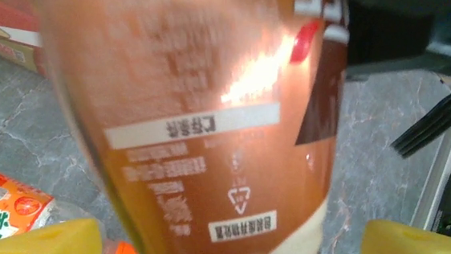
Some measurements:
Prompt: Would pushing the orange-labelled bottle at pixel (6, 216) to the left, as seen from the camera, move it toward the brown-labelled plastic bottle at pixel (206, 108)? Format: JSON
Response: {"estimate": "no"}

Prompt: After releasing the brown-labelled plastic bottle at pixel (206, 108), which way in the camera image should the wrist move to get to the orange-labelled bottle at pixel (6, 216), left or right? Format: JSON
Response: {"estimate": "left"}

Prompt: Would the orange-labelled bottle at pixel (6, 216) need a longer hook than the brown-labelled plastic bottle at pixel (206, 108) to pull it in to the camera? Format: JSON
Response: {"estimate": "yes"}

Prompt: Turn the image upside down: which of the brown-labelled plastic bottle at pixel (206, 108) or the orange-labelled bottle at pixel (6, 216) would now appear lower? Format: JSON
Response: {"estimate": "the brown-labelled plastic bottle"}

Prompt: For which would a laser rangefinder at the camera measure a shorter light flight time: the orange-labelled bottle at pixel (6, 216) or the brown-labelled plastic bottle at pixel (206, 108)? Format: JSON
Response: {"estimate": "the brown-labelled plastic bottle"}

